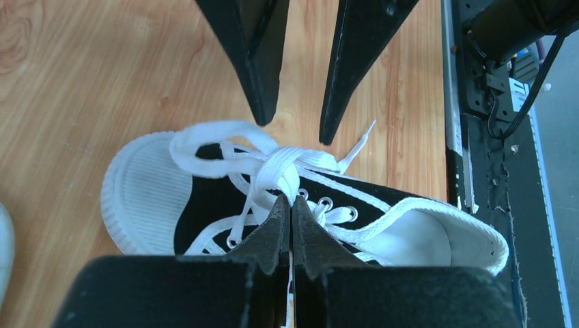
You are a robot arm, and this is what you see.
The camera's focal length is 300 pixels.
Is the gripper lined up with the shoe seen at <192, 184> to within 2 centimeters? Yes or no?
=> no
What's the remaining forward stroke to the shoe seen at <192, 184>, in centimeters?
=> 1.8 centimeters
